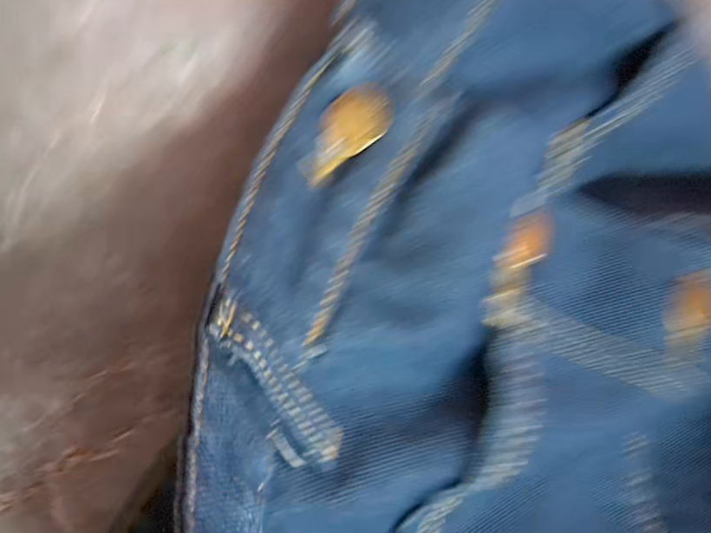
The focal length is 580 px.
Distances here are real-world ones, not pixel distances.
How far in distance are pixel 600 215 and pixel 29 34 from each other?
202 millimetres

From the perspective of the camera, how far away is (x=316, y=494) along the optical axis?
0.174 m

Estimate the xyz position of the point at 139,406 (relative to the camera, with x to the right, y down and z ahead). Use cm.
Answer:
(-6.4, 3.9, 16.4)

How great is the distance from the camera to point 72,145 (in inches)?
6.26

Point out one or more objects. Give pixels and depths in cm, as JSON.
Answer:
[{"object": "metal buttons", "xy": [352, 128], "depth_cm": 18.4}]

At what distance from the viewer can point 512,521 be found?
0.709 ft

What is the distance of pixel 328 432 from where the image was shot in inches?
6.92

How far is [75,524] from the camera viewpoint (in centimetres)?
14.9

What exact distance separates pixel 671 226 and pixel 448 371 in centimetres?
10.8

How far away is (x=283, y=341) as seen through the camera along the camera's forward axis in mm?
165

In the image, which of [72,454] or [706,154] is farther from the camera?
[706,154]

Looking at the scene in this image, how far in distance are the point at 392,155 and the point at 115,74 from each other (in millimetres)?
88

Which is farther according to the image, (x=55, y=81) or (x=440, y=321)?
(x=440, y=321)

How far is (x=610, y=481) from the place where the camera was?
24.4cm

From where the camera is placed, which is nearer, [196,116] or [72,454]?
[72,454]

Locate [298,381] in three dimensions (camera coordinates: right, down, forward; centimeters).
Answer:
(-1.7, 3.1, 16.8)

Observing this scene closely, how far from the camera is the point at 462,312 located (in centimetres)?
20.0

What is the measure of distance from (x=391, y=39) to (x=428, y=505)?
137mm
